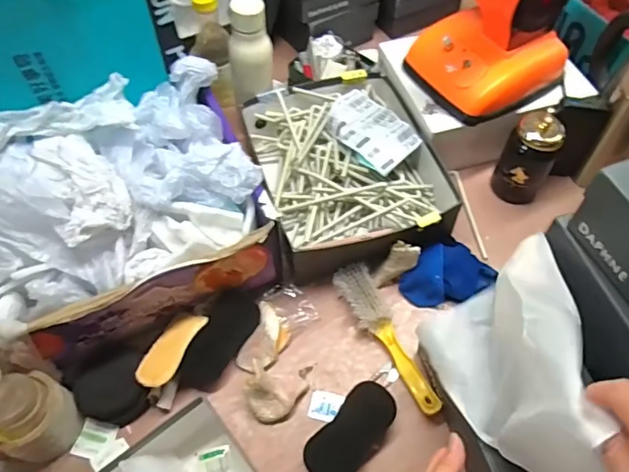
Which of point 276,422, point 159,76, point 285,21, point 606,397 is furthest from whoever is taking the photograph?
point 285,21

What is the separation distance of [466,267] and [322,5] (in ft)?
1.78

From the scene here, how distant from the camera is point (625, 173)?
0.50 m

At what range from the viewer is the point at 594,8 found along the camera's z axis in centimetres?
88.0

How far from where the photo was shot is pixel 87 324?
63.0cm

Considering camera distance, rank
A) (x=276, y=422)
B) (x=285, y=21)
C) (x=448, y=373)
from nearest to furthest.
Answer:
(x=448, y=373) → (x=276, y=422) → (x=285, y=21)

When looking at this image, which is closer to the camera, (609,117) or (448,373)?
(448,373)

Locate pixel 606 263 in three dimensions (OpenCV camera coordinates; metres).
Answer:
(0.309, 0.029, 0.533)

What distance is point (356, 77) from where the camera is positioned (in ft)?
2.85

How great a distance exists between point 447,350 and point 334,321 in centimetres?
19.3

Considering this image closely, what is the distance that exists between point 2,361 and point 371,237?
1.528ft

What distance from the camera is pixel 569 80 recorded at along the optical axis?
848mm

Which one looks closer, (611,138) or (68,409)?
(68,409)

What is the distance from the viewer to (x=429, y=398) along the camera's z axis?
0.65m

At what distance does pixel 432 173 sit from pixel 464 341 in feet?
1.05

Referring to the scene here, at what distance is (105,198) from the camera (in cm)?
64.1

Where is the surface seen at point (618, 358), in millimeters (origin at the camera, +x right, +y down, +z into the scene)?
(334, 134, 552)

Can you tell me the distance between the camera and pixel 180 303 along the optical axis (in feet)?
2.26

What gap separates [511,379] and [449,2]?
0.85 metres

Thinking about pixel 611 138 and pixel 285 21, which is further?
pixel 285 21

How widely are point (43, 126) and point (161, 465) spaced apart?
0.44m

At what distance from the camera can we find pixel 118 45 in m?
0.68

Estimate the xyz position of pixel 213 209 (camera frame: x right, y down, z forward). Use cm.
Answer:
(-13.1, -3.4, 68.2)
